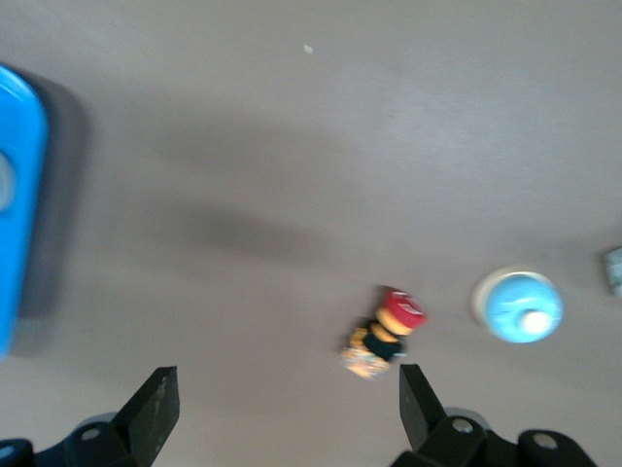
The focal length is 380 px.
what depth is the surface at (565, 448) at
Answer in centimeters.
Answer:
Close to 9.2 cm.
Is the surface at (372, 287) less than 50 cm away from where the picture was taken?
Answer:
Yes
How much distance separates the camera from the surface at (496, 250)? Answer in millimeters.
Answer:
Close to 324 mm.
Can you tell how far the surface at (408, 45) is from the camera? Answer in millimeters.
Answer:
Depth: 282 mm.
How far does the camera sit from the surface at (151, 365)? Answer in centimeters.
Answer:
That's 36.3 cm.
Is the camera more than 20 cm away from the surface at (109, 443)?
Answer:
No
